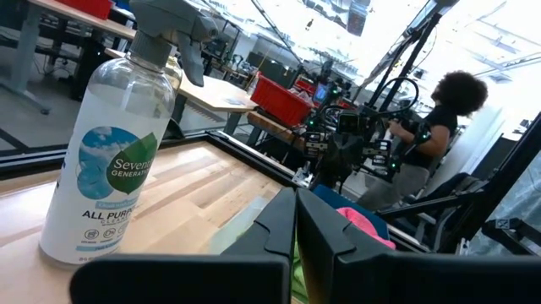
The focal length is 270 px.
range delta the point at 495,111 minus the point at 73,15: 2.11 meters
closest to lens, the point at 59,29 or the point at 260,14: the point at 59,29
the point at 214,100 distance from lens: 1.61 meters
the point at 320,46 depth from viewpoint: 5.15 meters
viewer distance to the point at 292,203: 0.09 meters
range the point at 214,100 to the point at 73,15: 1.57 meters
